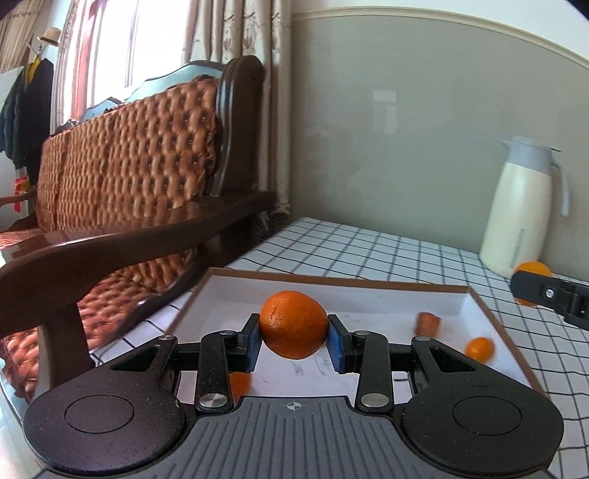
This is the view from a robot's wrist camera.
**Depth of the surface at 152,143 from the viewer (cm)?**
60.1 cm.

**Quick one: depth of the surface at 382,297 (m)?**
0.314 m.

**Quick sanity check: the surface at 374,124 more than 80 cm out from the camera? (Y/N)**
N.

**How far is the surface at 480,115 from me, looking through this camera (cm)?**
44.9 cm.

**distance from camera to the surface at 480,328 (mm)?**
263 mm.

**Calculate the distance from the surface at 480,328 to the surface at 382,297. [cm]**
13.1 cm.

